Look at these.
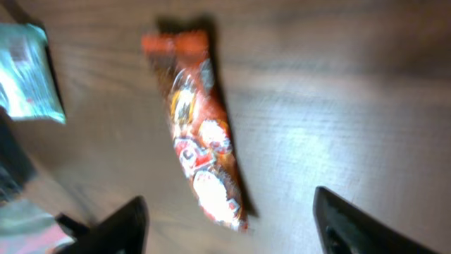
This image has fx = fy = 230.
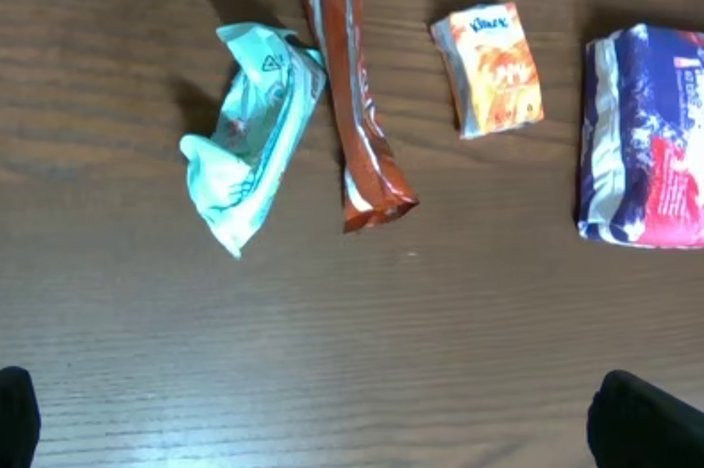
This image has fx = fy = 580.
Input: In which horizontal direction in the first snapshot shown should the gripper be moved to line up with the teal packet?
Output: left
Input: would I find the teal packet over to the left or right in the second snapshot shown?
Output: left
